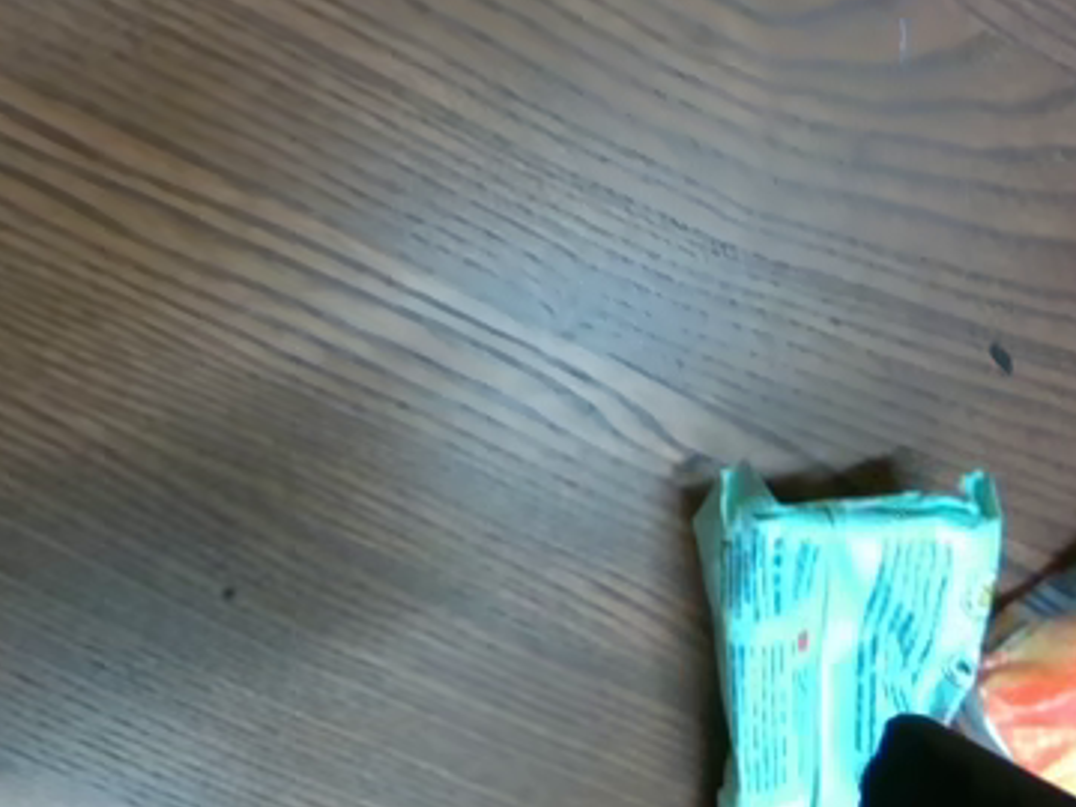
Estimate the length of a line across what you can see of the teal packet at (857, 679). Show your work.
Actual size ≈ 6.6 cm
Endpoints: (720, 684), (971, 676)
Size in pixels = sqrt((971 - 720)^2 + (684 - 676)^2) = 251 px
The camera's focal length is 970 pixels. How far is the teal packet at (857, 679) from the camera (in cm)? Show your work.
Distance = focal length * actual size / size in pixels = 970 * 6.6 / 251 = 25.5 cm
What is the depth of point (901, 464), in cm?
26.8
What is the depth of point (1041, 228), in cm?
26.4
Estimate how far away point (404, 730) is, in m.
0.264
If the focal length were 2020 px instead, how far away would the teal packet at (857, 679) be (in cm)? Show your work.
Distance = focal length * actual size / size in pixels = 2020 * 6.6 / 251 = 53.1 cm
